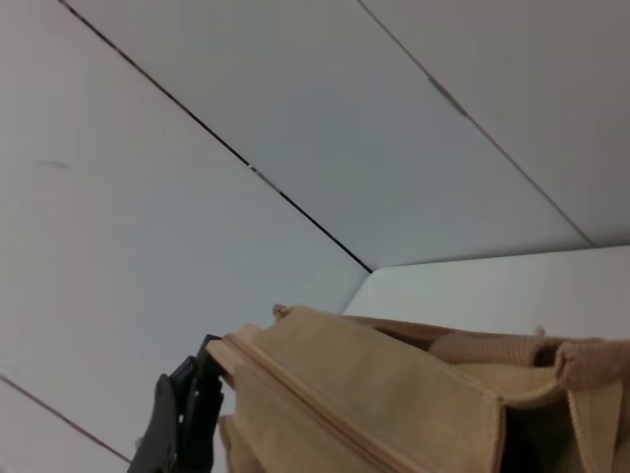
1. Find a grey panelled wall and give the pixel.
[295, 119]
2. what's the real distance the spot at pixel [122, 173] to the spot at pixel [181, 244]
around 11.9 cm
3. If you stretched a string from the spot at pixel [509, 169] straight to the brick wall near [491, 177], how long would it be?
can't see any brick wall
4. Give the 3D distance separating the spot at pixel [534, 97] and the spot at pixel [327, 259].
around 48.6 cm
